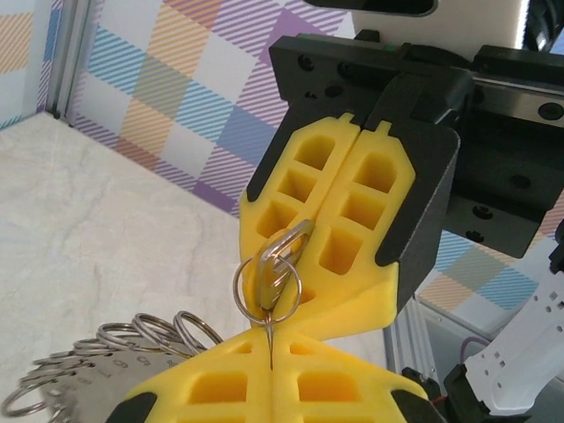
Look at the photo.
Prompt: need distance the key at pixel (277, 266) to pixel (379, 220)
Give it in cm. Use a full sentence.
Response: The real-world distance between the key at pixel (277, 266) and pixel (379, 220) is approximately 2.9cm.

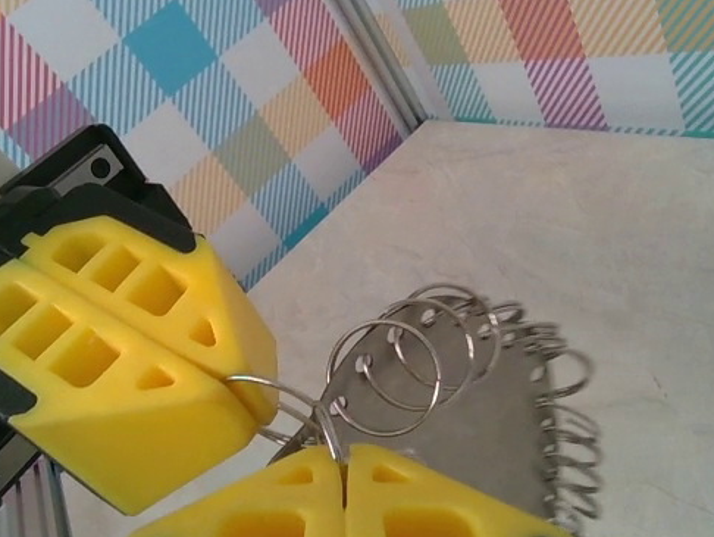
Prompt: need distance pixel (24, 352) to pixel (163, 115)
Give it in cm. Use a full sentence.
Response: The real-world distance between pixel (24, 352) and pixel (163, 115) is approximately 68.2cm.

